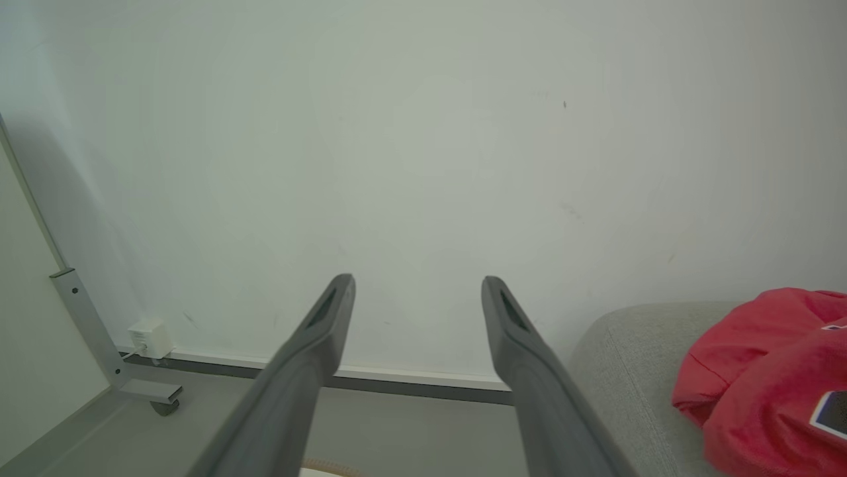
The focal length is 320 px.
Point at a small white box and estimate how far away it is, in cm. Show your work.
Location: (148, 332)
Endpoints: (143, 320), (158, 359)
Size in pixels = sqrt((158 - 143)^2 + (359 - 320)^2) = 42 px
True size ≈ 11.2 cm
Distance = focal length * true size / size in pixels = 320 * 11.2 / 42 = 85.3 cm
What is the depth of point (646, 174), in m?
0.477
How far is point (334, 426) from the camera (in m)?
0.702
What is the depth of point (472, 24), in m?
0.452
